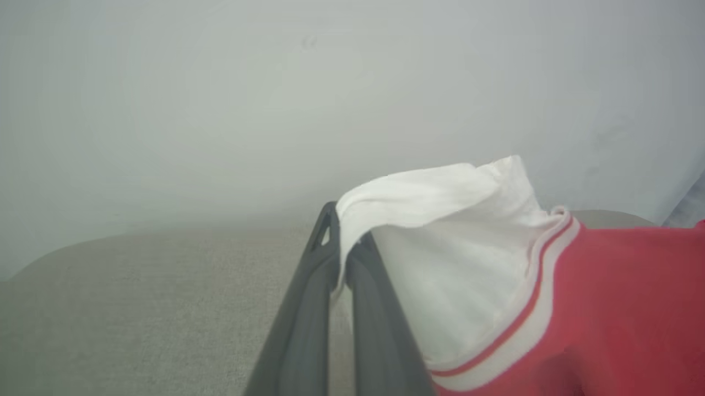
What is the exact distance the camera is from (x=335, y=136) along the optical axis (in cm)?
50.8

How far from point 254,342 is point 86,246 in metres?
0.30

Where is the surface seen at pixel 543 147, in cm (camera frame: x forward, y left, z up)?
(58.3, -42.4, 9.0)

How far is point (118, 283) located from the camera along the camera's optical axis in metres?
0.30

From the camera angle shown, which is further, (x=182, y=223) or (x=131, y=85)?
(x=182, y=223)

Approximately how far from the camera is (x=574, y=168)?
0.63 m

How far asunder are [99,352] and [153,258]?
126 mm

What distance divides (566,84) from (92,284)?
823 mm

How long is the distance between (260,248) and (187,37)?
338mm

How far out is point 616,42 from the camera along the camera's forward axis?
1.604 ft

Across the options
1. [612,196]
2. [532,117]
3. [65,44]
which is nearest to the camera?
[65,44]

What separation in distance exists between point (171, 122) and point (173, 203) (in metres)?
0.17

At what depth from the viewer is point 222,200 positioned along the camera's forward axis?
1.792 ft

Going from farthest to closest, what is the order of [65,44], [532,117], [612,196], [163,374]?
[612,196] → [532,117] → [65,44] → [163,374]

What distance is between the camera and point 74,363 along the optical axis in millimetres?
222

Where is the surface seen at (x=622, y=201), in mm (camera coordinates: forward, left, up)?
(708, -747, -39)

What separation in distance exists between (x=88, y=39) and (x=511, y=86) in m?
0.71

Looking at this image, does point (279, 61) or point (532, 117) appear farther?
point (532, 117)

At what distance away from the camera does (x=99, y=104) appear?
42.9cm

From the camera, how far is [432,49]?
0.45m

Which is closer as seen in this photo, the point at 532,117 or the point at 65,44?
the point at 65,44

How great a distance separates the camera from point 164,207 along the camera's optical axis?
53.8 centimetres

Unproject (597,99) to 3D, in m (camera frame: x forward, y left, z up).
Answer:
(0.543, -0.519, 0.186)
